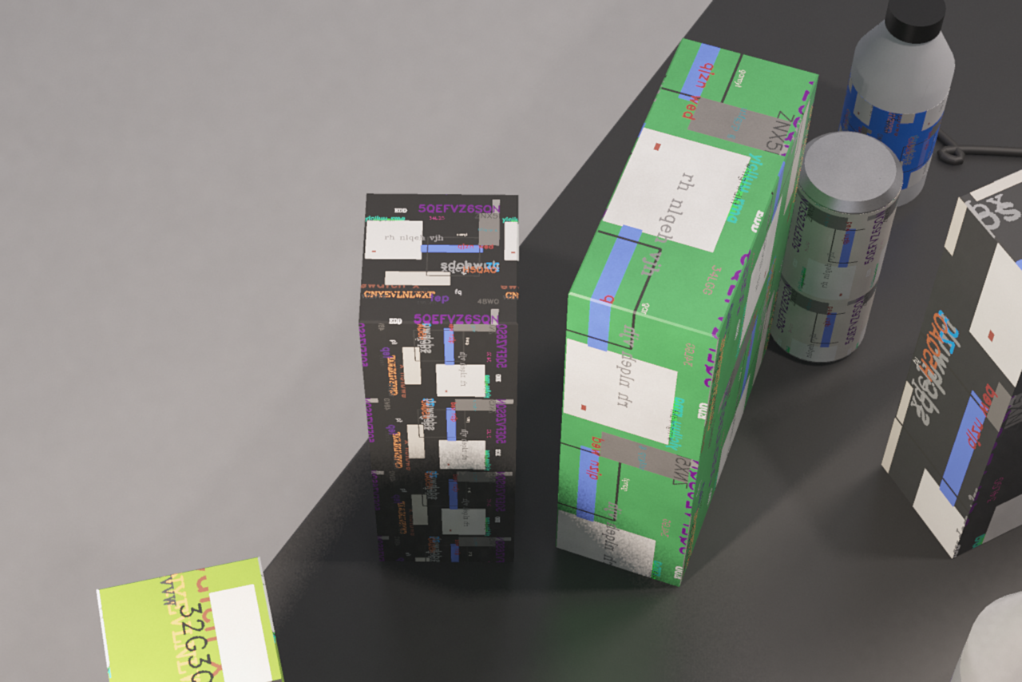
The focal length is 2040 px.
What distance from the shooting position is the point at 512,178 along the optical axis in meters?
2.054

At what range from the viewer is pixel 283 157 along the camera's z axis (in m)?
2.068

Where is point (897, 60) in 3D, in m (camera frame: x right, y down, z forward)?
(0.205, -0.148, 1.078)

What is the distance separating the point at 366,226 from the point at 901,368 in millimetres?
348

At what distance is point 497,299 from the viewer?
0.866m

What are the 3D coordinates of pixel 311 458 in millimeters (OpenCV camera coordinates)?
(-181, 107, 1856)

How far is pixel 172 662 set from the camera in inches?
29.64

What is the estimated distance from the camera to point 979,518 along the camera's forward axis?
1002mm

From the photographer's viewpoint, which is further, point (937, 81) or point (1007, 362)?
point (937, 81)

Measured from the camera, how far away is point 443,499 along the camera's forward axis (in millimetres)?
974

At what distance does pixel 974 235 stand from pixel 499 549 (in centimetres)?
28.5

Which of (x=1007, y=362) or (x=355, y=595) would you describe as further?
(x=355, y=595)

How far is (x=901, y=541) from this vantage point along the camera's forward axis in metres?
1.032

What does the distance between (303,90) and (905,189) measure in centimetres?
108.0

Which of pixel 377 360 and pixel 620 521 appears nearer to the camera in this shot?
pixel 377 360

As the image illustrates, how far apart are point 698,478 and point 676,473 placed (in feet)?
0.044

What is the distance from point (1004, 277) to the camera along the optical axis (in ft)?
2.869
